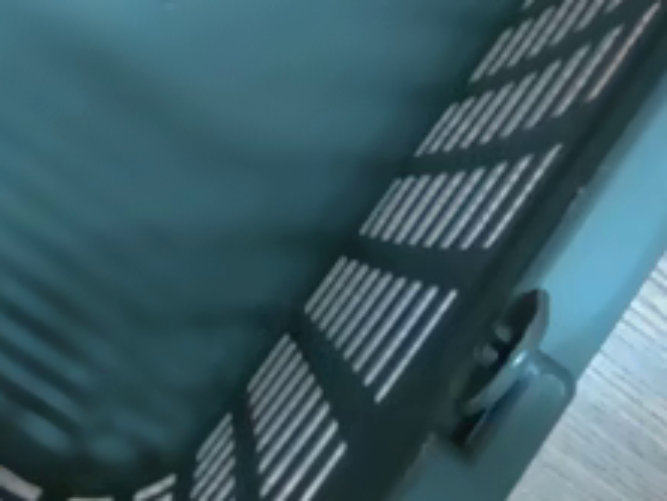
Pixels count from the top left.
depth to the spot at pixel 399,7 - 39 cm
estimated depth of the spot at pixel 82,209 - 39 cm
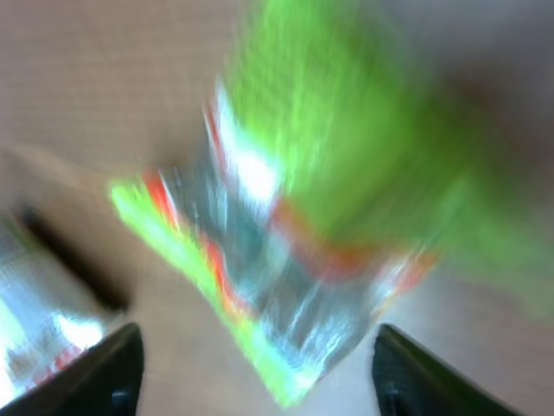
depth to the spot at pixel 81,91 - 20 cm
estimated depth of the spot at pixel 104,114 - 20 cm
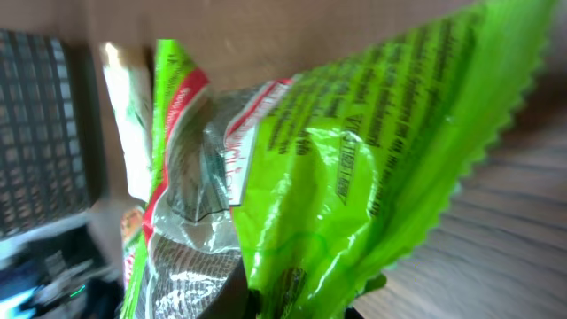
depth to the spot at pixel 550,171 - 10 cm
estimated depth of the spot at pixel 76,43 - 53 cm
